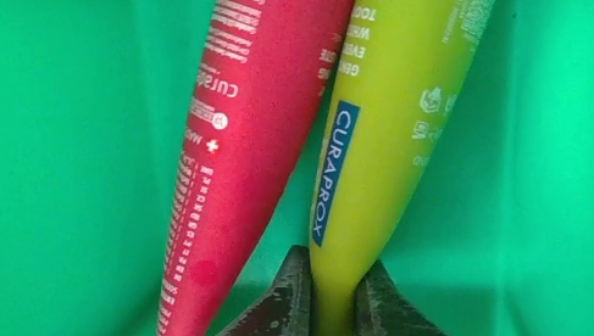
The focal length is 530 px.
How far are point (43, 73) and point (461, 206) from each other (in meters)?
0.105

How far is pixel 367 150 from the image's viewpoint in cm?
10.9

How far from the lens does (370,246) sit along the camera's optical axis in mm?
113

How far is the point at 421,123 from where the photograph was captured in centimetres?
10.8

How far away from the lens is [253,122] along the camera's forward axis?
0.114 meters

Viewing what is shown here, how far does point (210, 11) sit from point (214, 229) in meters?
0.060

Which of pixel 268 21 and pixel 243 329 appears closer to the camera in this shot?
pixel 243 329

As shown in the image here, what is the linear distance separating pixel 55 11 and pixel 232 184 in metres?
0.051

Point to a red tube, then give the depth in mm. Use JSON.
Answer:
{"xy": [246, 87], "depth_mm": 113}

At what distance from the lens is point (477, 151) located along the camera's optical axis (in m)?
0.137

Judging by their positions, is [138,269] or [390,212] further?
[138,269]

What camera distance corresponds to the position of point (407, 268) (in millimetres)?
149

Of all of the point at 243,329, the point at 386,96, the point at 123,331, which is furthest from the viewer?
the point at 123,331

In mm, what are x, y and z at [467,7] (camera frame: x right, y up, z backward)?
(34, 32, -105)

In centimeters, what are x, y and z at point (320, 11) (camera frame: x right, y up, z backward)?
(0.5, 3.3, -11.2)

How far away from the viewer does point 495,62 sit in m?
0.132

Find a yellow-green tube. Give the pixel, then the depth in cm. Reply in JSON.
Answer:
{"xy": [394, 87], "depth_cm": 10.6}

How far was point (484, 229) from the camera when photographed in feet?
0.462

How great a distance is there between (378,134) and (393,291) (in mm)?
32
